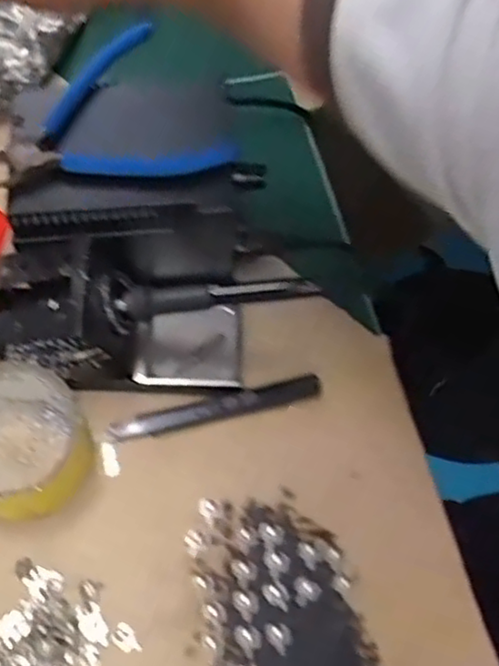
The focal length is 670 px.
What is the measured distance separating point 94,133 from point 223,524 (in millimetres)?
313

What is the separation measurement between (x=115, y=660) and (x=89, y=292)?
0.216 metres

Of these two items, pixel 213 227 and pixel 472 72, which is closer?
pixel 472 72

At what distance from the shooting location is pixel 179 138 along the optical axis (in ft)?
1.702

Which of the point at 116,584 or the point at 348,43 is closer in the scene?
the point at 348,43

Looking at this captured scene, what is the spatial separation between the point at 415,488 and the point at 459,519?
0.106 ft

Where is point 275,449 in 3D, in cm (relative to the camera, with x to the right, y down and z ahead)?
(1.6, 7.7, 43.2)

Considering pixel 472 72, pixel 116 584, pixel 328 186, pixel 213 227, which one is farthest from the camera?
pixel 328 186

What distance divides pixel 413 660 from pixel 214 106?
382 mm

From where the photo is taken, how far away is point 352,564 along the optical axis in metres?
0.400

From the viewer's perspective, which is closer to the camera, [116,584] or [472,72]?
[472,72]

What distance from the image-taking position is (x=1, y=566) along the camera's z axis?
37.1cm

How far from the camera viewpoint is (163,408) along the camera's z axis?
1.412ft

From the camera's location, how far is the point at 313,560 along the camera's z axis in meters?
0.398

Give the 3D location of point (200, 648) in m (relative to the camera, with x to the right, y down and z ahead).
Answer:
(-0.028, 0.184, 0.364)

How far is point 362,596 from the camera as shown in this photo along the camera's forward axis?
391mm

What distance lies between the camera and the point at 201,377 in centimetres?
44.4

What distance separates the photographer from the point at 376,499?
0.424 m

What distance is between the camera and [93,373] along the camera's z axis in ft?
1.438

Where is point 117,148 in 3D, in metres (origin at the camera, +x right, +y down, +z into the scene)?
(-0.104, -0.137, 0.535)

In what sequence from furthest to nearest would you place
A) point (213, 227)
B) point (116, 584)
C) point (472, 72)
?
point (213, 227) → point (116, 584) → point (472, 72)

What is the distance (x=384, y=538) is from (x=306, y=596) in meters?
0.062

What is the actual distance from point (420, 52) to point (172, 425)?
259mm
